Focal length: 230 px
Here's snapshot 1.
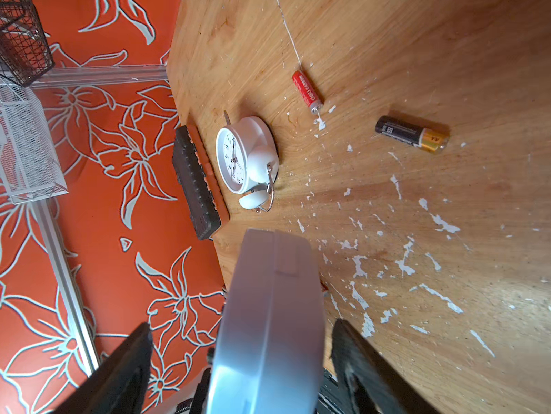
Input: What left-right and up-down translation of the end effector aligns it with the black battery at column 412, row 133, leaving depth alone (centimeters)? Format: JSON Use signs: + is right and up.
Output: {"right_cm": 12.3, "up_cm": 5.3}
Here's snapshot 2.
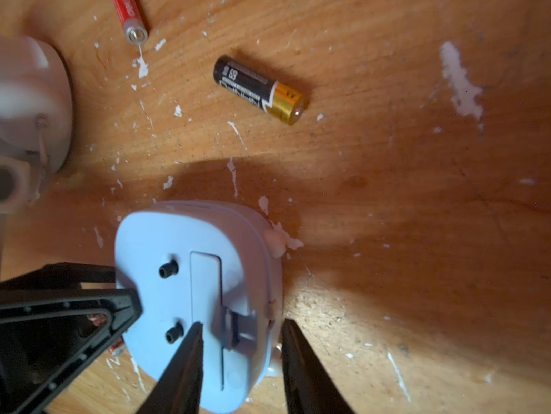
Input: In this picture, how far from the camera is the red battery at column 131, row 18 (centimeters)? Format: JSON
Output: {"answer_cm": 14.6}
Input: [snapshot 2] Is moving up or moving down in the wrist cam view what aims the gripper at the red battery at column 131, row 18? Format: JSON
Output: {"answer": "up"}
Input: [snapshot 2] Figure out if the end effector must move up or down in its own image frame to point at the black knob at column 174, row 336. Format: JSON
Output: {"answer": "down"}
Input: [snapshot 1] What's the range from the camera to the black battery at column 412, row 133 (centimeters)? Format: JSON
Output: {"answer_cm": 17.2}
